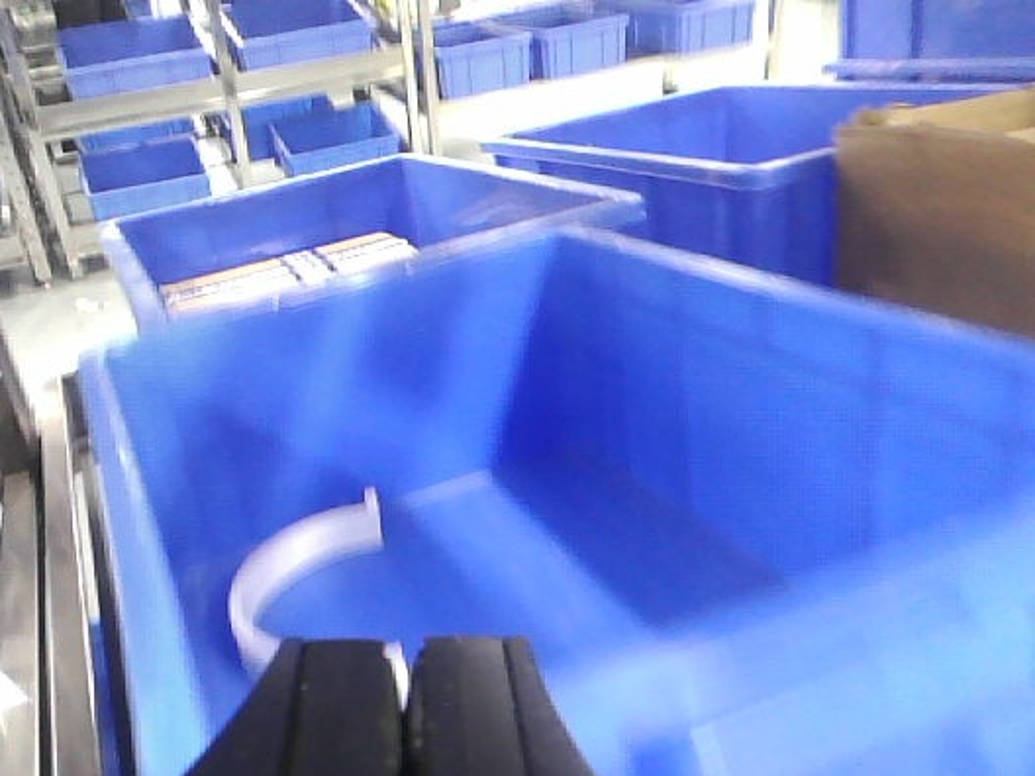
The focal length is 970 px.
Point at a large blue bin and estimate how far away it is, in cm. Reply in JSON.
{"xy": [428, 200], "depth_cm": 101.6}
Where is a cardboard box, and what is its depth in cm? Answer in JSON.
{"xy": [937, 177], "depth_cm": 62.3}
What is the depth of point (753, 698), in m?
0.24
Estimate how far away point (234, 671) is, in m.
0.52
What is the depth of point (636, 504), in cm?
60.0
